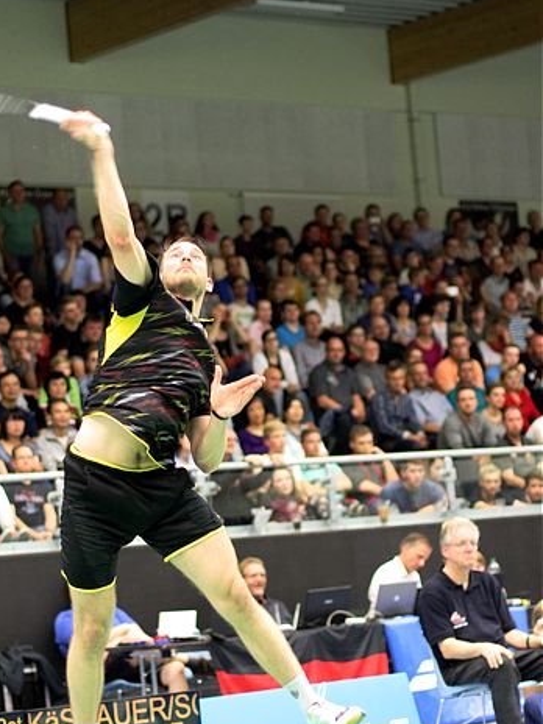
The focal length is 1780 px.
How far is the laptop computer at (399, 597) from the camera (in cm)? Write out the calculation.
Edge pixels: (376, 600), (416, 600)
Physical span ≈ 33.1 cm
Span in pixels = 416 - 376 = 40 px
Distance = focal length · physical span / span in pixels = 1780 · 33.1 / 40 = 1473.0 cm
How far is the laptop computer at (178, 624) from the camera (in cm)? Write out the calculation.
Edge pixels: (156, 632), (199, 631)
Physical span ≈ 34.4 cm
Span in pixels = √((199 - 156)² + (632 - 631)²) = 43 px
Distance = focal length · physical span / span in pixels = 1780 · 34.4 / 43 = 1424.0 cm
